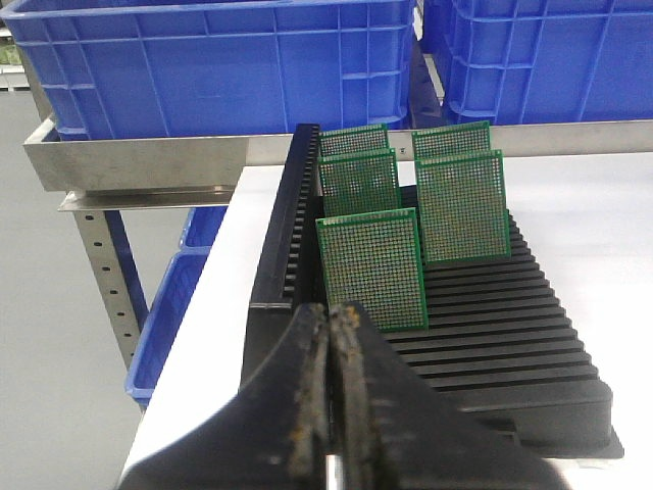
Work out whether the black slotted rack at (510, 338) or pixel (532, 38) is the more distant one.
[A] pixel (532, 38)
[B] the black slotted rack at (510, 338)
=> A
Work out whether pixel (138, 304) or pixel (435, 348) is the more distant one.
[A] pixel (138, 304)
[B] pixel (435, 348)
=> A
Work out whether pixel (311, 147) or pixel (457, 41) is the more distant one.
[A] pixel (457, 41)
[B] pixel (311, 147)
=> A
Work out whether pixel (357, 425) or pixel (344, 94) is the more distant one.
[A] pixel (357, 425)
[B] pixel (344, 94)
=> B
